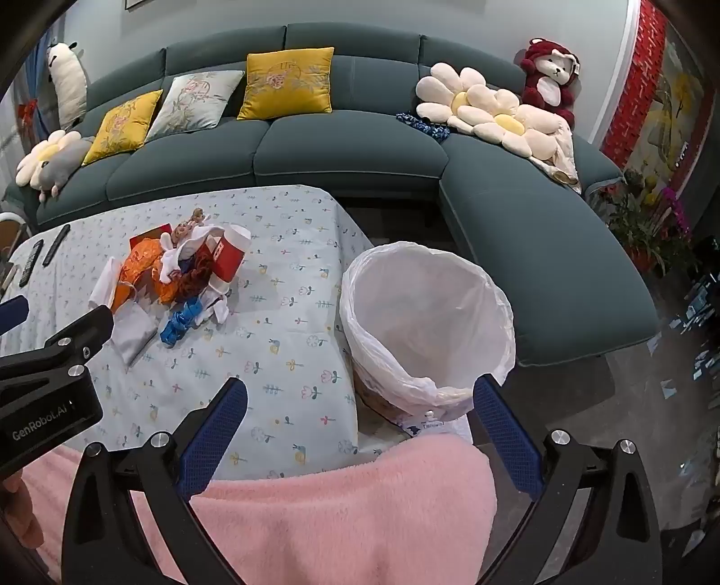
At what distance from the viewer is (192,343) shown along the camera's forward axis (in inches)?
12.79

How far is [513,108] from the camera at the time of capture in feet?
3.388

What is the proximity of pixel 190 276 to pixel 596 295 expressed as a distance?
2.906 feet

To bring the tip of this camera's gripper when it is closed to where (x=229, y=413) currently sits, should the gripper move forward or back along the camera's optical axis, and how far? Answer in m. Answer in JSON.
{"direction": "back", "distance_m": 0.039}

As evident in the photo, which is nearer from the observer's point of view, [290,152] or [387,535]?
[387,535]

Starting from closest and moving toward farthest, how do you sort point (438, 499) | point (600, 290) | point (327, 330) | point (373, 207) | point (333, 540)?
point (333, 540)
point (438, 499)
point (327, 330)
point (600, 290)
point (373, 207)

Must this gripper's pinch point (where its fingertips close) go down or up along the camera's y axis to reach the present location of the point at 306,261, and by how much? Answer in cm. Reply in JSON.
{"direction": "up", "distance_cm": 10.1}

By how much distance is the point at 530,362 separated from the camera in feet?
1.688

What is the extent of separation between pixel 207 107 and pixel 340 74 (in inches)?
25.63

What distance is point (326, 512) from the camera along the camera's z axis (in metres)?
0.186

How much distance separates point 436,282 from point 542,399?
697mm

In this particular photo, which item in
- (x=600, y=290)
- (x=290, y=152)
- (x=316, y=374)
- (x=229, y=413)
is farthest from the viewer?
(x=290, y=152)

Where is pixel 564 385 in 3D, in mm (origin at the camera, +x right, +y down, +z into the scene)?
(766, 314, 817)

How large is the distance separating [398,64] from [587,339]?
1486 millimetres

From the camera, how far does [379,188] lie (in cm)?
97.0

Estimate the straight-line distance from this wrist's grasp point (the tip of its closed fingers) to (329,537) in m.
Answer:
0.158

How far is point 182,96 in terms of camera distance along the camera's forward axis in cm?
81.7

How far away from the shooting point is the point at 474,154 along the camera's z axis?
908 millimetres

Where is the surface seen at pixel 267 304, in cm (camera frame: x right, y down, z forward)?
(-13.1, 0.3, 37.6)

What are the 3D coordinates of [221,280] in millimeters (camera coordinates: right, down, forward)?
(-192, -30, 348)

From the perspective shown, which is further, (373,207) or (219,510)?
(373,207)

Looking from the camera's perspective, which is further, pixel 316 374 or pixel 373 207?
pixel 373 207

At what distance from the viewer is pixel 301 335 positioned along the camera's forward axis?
35.2cm

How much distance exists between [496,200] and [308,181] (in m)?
0.621

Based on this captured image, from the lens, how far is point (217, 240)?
36.4cm

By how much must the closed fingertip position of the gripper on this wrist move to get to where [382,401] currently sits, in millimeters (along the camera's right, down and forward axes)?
(27, 99, 237)

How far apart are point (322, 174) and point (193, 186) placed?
19.12 inches
